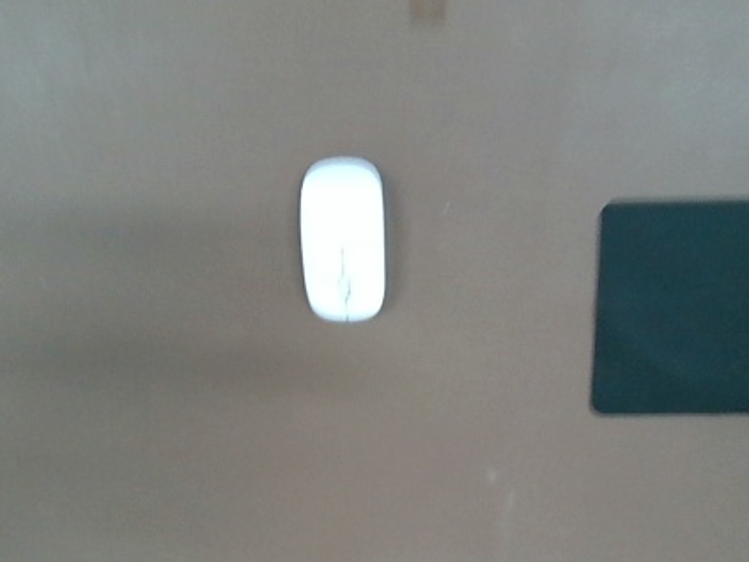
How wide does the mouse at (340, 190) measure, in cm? 5.9
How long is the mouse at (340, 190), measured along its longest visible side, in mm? 118
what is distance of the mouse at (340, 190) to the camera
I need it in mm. 476
